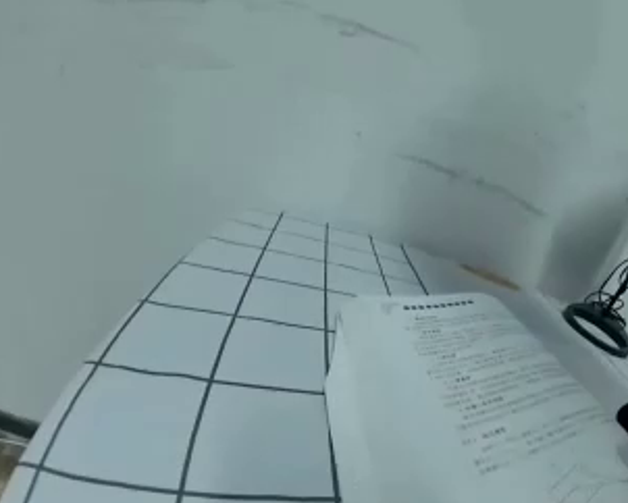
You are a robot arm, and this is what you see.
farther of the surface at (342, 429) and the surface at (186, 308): surface at (186, 308)
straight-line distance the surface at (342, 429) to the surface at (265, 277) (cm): 17.8
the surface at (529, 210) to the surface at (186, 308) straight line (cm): 54.3
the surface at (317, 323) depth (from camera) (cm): 25.2
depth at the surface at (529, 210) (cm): 49.1
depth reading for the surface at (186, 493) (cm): 11.3
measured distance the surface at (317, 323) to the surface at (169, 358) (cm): 11.0
